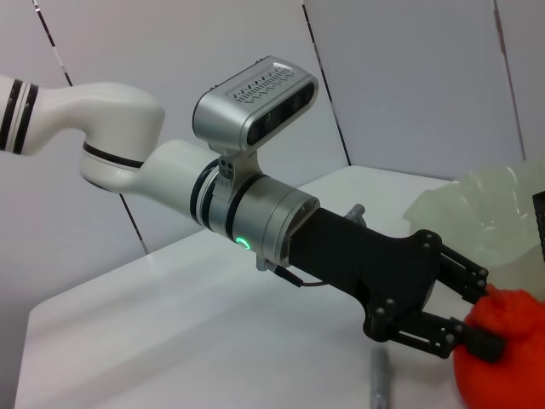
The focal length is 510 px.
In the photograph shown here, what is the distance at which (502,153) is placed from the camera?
0.621 metres

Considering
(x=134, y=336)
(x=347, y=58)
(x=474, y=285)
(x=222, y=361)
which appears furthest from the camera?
(x=347, y=58)

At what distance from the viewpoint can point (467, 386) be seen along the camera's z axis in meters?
0.312

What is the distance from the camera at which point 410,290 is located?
31.7 centimetres

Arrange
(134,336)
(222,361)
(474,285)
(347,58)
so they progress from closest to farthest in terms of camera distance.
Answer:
(474,285), (222,361), (134,336), (347,58)

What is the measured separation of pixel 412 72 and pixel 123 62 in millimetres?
432

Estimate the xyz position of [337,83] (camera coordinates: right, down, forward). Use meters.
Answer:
(0.102, -0.210, 0.885)

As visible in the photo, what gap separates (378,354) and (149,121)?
0.259 meters

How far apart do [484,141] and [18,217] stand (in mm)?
673

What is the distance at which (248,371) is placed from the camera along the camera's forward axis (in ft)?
1.469

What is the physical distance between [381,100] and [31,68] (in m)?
0.519

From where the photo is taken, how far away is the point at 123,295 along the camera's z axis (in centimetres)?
71.1

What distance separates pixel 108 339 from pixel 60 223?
0.290m

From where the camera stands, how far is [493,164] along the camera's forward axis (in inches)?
25.27

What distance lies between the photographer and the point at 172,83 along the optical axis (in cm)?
83.0

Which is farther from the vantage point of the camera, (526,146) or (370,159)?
(370,159)

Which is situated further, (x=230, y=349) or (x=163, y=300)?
(x=163, y=300)

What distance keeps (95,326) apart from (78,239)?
0.229 metres

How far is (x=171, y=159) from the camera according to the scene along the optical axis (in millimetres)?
400

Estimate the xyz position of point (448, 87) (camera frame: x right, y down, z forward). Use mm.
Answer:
(215, -149, 655)

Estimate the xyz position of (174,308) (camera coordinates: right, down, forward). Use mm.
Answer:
(-123, 122, 616)

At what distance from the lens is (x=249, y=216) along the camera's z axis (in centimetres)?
35.9

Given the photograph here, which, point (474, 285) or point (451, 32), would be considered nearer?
point (474, 285)
